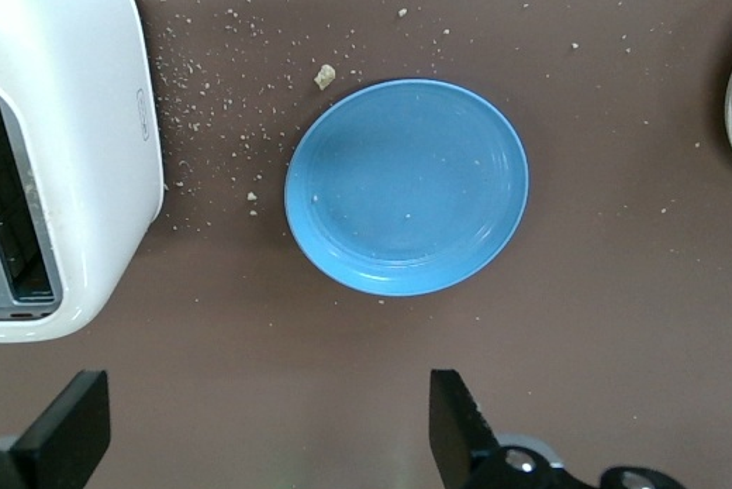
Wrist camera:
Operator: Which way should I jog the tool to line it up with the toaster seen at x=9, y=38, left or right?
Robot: left
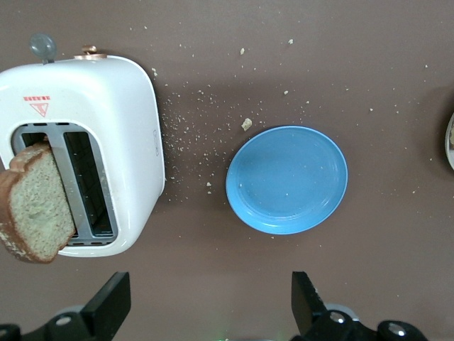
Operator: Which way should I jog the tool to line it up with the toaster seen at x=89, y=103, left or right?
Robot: left
